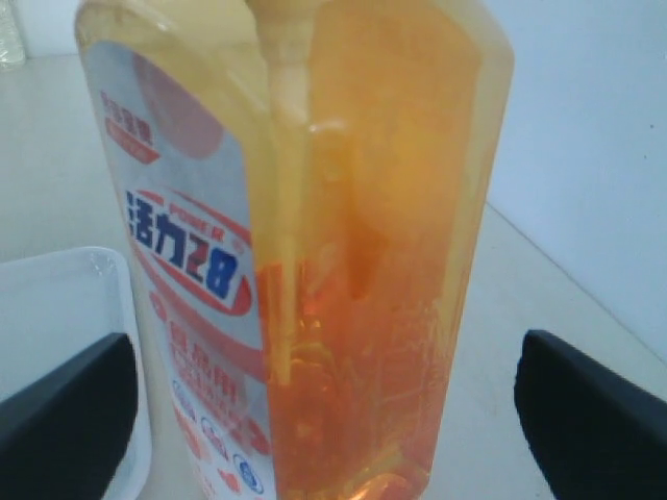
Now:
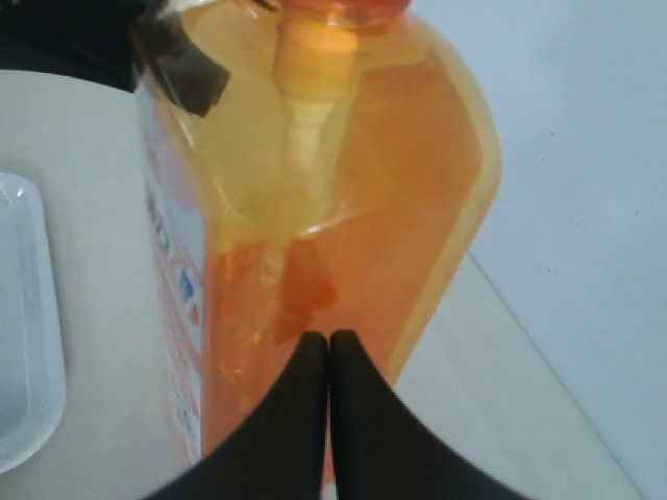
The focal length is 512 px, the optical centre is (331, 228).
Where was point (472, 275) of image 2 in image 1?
[572, 296]
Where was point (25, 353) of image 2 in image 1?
hidden
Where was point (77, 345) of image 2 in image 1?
[157, 395]
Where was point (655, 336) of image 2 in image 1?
out of view
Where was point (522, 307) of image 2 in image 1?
[639, 322]
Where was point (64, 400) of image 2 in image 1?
[144, 450]
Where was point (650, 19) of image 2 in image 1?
out of view
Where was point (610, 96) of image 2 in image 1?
out of view
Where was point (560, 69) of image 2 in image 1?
[628, 52]
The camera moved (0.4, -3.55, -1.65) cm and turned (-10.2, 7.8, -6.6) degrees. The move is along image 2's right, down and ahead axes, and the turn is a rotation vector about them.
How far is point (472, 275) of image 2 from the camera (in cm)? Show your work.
Same point in image 1: (572, 296)
Lens distortion: small
Corrected for the turn = (572, 296) rotated by (10.2, -7.8, 6.6) degrees = (486, 225)
Disparity in y = 225 − 275 = -50 px
Pixels from centre = 225 − 228 = -3 px
Depth = (focal length × move down − pixels from centre × move ahead) / disparity = (512 × (-3.55) − (-3) × (-1.65)) / (-50) = (-1817.6 − 4.95) / (-50) = -1822.55 / (-50) = 36.5 cm
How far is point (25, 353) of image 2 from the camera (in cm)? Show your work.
Same point in image 1: hidden, so can't triangulate
Depth by eye ≈ 25.9 cm
